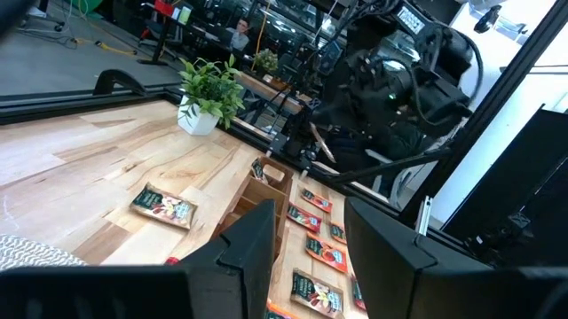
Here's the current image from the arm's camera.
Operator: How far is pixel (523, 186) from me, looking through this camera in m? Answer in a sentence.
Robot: It's 1.74 meters away.
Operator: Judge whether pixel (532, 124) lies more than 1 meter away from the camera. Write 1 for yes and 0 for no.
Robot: 1
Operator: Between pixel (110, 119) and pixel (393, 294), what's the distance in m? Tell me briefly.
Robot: Straight line: 0.57 meters.
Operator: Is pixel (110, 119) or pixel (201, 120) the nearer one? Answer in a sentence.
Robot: Pixel (110, 119) is closest.
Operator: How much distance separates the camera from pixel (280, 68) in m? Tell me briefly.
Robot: About 2.16 meters from the camera.
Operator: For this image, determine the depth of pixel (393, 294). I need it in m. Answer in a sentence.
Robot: The depth is 0.07 meters.
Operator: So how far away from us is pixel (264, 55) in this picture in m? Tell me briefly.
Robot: 2.14 meters, roughly.
